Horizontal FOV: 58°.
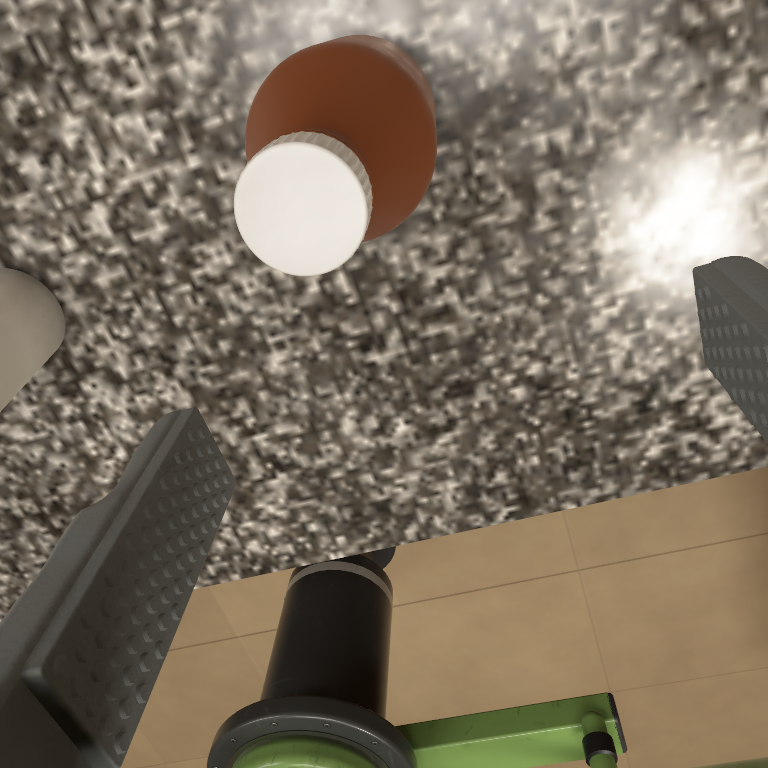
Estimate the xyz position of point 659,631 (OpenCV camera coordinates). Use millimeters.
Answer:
(692, 622, 1735)

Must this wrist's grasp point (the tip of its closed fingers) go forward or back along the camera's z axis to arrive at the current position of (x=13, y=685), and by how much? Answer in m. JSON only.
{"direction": "back", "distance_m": 0.056}

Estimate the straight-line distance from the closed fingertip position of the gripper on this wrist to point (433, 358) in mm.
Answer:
244

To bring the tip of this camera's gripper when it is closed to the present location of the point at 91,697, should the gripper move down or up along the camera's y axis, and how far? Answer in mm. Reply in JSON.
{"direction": "down", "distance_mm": 44}

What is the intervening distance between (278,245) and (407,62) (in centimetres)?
13.5

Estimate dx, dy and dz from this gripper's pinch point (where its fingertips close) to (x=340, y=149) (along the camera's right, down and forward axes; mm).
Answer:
(-23, -59, 26)

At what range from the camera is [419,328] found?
1.248 ft

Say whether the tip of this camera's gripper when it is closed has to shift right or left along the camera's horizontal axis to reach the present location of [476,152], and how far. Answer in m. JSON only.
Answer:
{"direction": "right", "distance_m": 0.033}

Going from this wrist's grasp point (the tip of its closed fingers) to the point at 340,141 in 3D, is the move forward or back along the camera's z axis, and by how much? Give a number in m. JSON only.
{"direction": "forward", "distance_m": 0.035}

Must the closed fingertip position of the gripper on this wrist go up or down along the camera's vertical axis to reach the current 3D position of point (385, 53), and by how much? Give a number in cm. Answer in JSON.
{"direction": "up", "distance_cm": 11.6}

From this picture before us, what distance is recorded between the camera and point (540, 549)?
1.632 meters

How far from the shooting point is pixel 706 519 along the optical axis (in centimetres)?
156.3

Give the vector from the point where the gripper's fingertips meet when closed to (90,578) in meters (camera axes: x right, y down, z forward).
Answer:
(-0.057, 0.029, -0.041)

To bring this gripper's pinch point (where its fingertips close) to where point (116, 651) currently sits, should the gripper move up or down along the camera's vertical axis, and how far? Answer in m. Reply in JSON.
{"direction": "down", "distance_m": 0.040}

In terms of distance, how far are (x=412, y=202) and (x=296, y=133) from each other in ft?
0.249

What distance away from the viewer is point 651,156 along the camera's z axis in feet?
1.086

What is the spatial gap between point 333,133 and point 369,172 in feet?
0.050

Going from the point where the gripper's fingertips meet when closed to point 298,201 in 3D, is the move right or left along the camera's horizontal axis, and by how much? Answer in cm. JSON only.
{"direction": "left", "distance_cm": 3.3}

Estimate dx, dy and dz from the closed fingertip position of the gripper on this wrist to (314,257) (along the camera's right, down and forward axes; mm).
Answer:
(-30, -33, 31)

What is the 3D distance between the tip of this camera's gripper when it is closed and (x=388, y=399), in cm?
25.7
